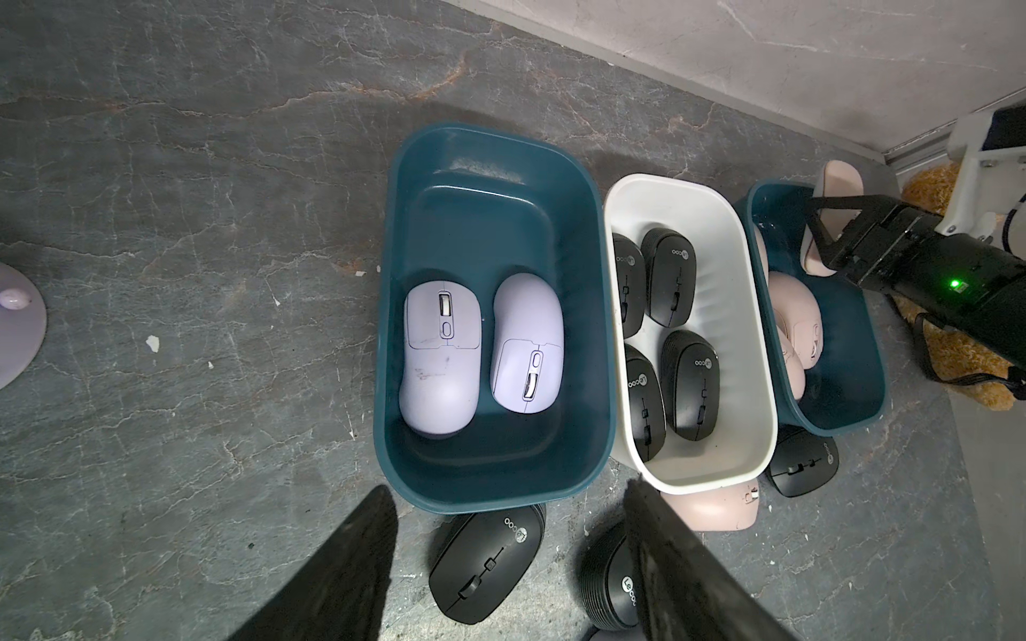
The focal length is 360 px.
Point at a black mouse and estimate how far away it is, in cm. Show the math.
Location: (493, 541)
Edges: (447, 538), (523, 574)
Size in the image = √((523 − 447)² + (574 − 538)²) = 84 px
Real size ≈ 6.0 cm
Depth = focal length × real size / size in the image = 360 × 6.0 / 84 = 25.7 cm
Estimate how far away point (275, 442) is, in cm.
24.2
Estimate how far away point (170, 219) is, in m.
0.246
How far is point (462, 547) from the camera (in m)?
0.249
